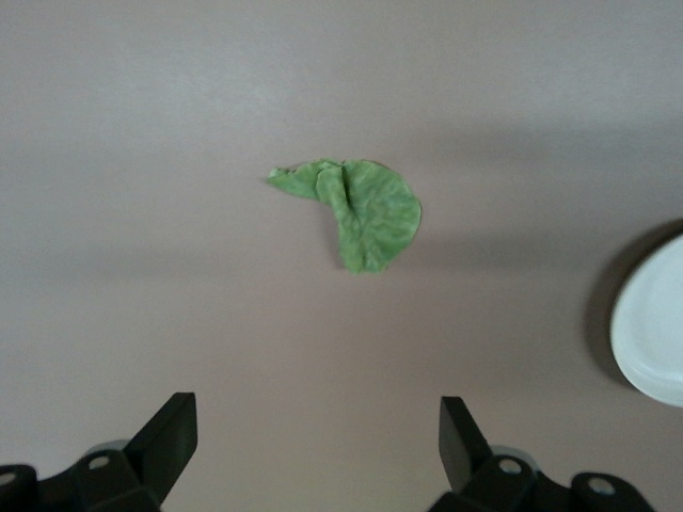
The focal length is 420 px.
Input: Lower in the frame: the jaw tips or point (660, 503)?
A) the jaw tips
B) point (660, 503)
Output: B) point (660, 503)
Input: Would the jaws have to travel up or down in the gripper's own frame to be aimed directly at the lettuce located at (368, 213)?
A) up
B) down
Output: A) up
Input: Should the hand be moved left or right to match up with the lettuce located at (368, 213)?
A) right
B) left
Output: A) right
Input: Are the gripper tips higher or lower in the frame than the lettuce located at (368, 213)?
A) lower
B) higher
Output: A) lower
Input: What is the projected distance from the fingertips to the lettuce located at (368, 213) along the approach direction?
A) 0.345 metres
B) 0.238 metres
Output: B) 0.238 metres
